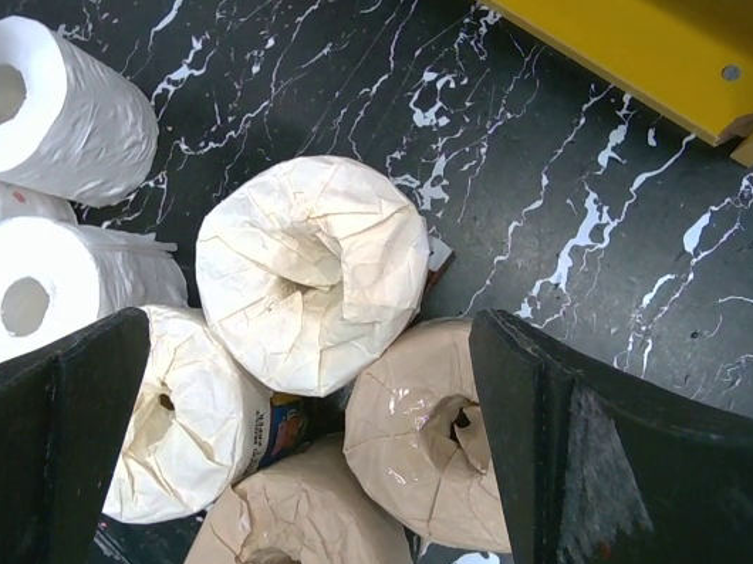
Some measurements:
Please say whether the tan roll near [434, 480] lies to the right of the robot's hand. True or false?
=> True.
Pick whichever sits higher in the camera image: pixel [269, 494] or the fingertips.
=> The fingertips.
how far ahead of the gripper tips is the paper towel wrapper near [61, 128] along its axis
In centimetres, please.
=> ~20.3 centimetres.
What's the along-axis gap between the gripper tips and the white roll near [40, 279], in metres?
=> ~0.119 metres.
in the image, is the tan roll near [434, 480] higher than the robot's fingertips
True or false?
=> False.
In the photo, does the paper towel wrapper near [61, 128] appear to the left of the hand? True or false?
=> True.
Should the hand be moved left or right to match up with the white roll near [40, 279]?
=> Left.
